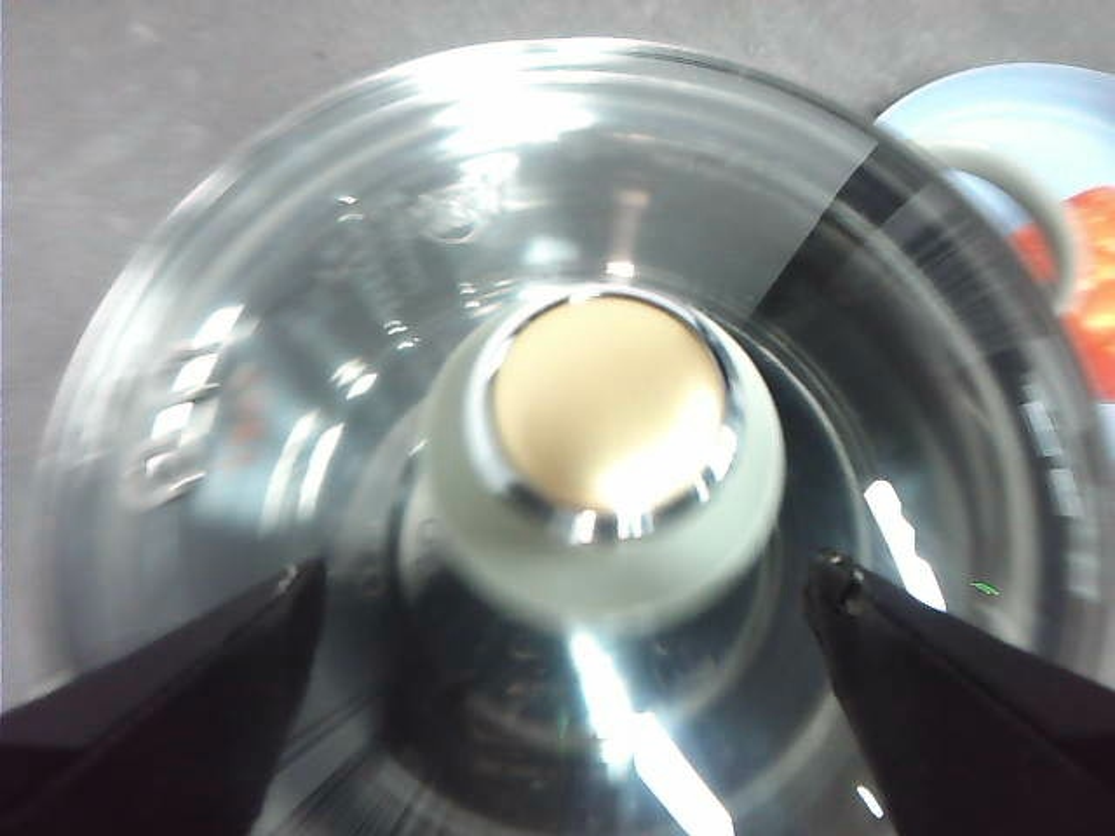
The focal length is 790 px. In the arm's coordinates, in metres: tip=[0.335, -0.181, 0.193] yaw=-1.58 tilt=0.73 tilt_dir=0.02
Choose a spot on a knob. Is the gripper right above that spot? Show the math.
Knob: at (603, 455)
Where the gripper would land: (571, 589)
Offset right in the picture: about 0.006 m
Offset up in the picture: about 0.017 m
Picture right, in the arm's axes = (cos(yaw), sin(yaw)) = (cos(-1.58), sin(-1.58)) = (-0.009, -1.000)
Picture up, in the arm's axes = (-sin(yaw), cos(yaw)) = (1.000, -0.009)
Move = offset right * picture right + offset up * picture up = 0.006 * (-0.009, -1.000) + 0.017 * (1.000, -0.009) = (0.017, -0.006) m
New position = tip + move = (0.335, -0.181) + (0.017, -0.006) = (0.352, -0.187) m
Length of the move = sqrt(0.017^2 + (-0.006)^2) = 0.018 m
Lined up (within 0.02 m)? 0.018 < 0.02, so yes
